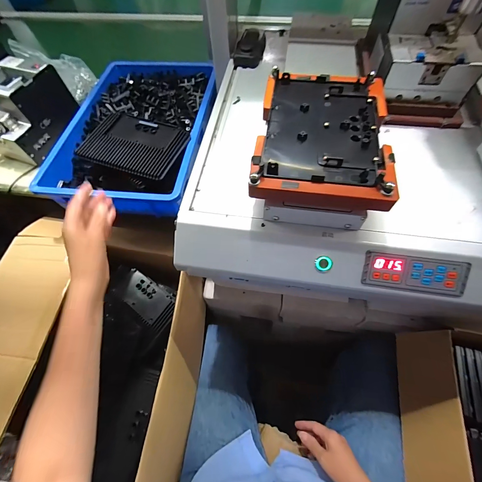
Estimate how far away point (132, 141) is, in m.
0.496
